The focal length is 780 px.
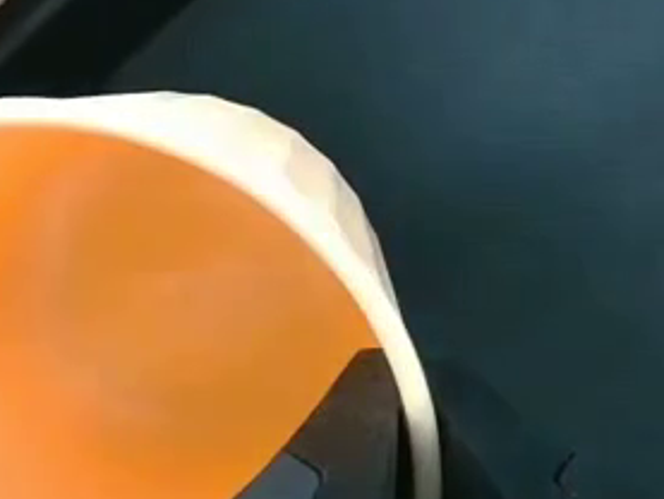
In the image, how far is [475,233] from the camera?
0.194 metres

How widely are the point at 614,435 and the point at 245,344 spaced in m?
0.107

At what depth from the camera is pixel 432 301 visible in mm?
197

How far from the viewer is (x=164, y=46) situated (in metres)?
0.188

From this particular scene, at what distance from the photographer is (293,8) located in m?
0.185

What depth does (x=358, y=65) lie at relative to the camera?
18.7 cm

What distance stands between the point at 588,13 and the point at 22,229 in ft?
0.446

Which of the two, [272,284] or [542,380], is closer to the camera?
[272,284]

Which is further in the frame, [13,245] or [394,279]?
[394,279]

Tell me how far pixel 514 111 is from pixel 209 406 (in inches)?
3.97

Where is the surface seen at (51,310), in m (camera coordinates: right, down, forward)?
(-0.053, 0.011, 0.145)

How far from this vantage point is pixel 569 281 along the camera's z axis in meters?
0.195

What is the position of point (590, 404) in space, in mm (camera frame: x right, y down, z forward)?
(67, 40, 199)

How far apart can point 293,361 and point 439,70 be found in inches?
3.24

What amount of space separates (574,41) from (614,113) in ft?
0.066

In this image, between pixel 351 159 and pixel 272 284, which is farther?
pixel 351 159

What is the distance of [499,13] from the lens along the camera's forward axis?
18.5cm

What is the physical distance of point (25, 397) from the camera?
0.465 ft

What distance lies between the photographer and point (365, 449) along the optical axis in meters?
0.074

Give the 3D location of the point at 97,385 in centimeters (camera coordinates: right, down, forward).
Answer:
(-4.5, 2.6, 14.9)

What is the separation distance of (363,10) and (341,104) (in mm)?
23
